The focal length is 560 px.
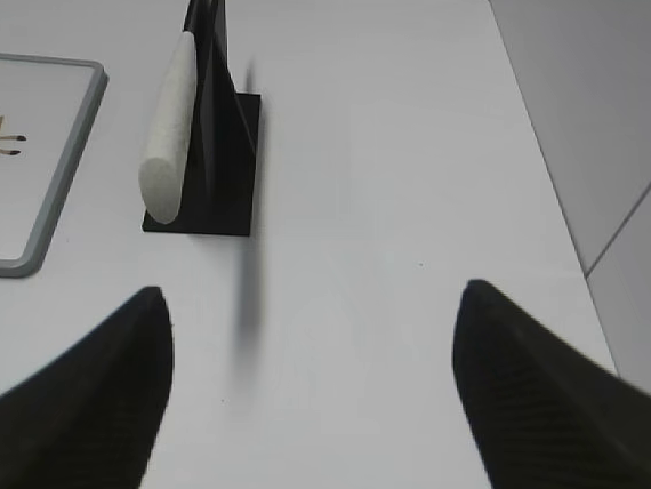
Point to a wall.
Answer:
[595,96]

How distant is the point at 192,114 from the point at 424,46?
13.72 inches

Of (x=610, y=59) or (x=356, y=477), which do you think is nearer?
(x=356, y=477)

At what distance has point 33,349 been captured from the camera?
0.349 meters

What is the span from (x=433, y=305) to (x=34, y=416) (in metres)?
0.344

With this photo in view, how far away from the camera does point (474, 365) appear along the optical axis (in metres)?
0.112

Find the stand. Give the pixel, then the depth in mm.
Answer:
(224, 177), 437 mm

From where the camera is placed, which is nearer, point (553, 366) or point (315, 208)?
point (553, 366)

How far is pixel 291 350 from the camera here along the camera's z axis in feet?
1.205

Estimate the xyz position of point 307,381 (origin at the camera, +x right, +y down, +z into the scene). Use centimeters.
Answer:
(-1.1, 8.5, 35.8)

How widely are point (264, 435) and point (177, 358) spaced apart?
73mm

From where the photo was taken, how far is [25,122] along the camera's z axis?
0.441m

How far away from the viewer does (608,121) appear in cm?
40.5

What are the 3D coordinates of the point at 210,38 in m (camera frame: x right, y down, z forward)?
(-0.073, -0.131, 0.351)

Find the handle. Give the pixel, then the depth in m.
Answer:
[174,143], 0.264 m

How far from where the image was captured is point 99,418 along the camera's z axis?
0.278 feet

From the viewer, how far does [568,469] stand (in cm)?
7.7

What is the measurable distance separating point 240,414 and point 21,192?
8.92 inches

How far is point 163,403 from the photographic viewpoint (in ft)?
0.381

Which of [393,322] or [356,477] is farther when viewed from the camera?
[393,322]
